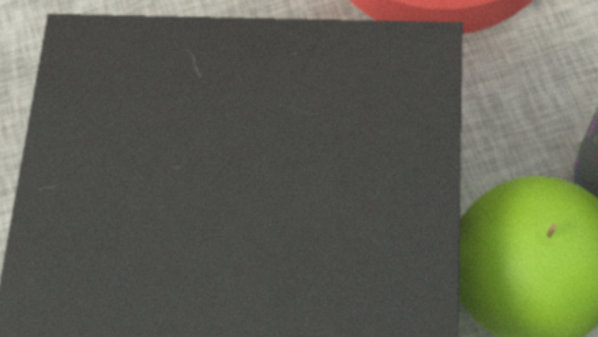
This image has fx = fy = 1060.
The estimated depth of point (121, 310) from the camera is 42.4 cm.
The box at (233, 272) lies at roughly 42.8 cm from the camera.
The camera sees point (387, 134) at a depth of 44.8 cm.
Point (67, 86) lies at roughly 46.6 cm from the camera.
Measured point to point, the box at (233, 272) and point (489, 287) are 11.3 cm apart.
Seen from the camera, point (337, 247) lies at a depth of 43.0 cm.
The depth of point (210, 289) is 42.6 cm.
